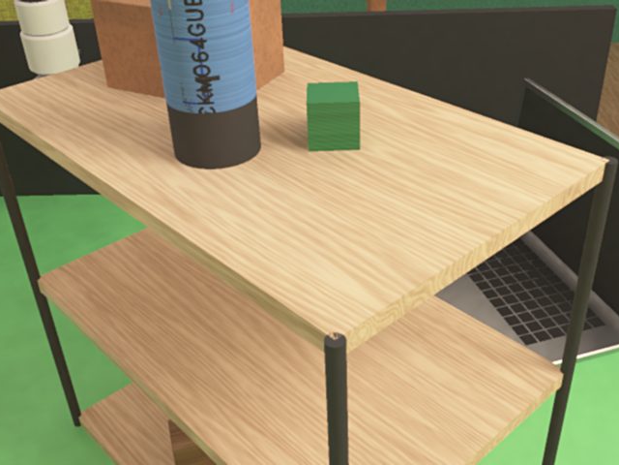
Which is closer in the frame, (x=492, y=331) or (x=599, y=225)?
(x=599, y=225)

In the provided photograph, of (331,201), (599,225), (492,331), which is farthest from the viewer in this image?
(492,331)

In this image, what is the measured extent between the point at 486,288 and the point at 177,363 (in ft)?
1.65

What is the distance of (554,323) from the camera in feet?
2.98

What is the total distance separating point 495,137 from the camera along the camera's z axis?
0.51 m

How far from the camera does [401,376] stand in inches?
22.94

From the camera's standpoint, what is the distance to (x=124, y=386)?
0.87m

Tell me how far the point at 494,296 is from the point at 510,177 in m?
0.52

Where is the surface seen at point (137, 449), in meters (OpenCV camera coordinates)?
(-0.178, 0.226, 0.772)

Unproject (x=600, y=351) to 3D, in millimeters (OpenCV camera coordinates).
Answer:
(344, 140, 867)

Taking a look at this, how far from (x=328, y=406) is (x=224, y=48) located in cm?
22.3

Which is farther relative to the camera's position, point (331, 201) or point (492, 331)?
point (492, 331)

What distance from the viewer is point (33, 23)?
37.77 inches

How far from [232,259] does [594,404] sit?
1.878 ft

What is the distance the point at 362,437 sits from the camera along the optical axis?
20.98 inches

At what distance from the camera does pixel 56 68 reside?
3.265 ft

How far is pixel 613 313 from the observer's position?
0.91m

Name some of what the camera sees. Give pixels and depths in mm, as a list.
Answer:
- cube (333, 116): 491 mm
